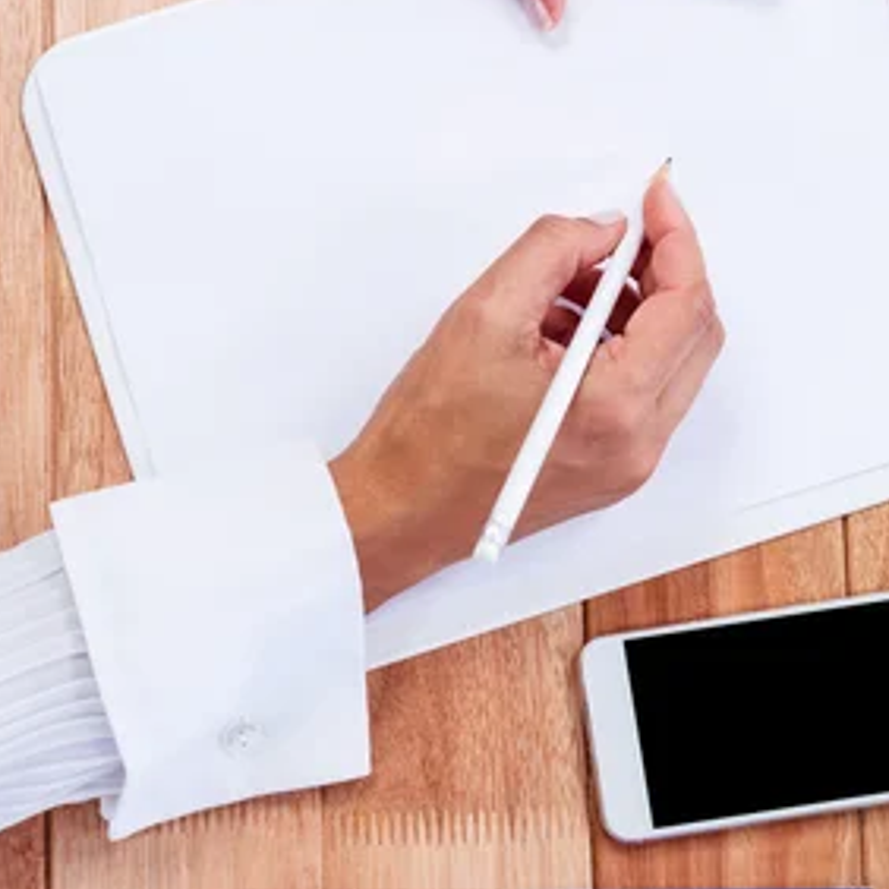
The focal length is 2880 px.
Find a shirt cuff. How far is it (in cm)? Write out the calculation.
Pixel: (222, 632)
Endpoints: (206, 471), (238, 799)
Span in the image = √((238 - 206)² + (799 - 471)²) = 330 px
Actual span ≈ 10.0 cm
Distance = focal length × actual span / span in the image = 2880 × 10.0 / 330 = 87.3 cm
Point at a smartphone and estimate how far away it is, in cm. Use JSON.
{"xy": [802, 710], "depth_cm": 91.2}
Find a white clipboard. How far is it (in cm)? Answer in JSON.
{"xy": [490, 124], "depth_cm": 92.6}
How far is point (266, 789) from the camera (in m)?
0.894
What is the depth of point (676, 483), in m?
0.922
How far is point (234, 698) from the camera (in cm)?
87.8
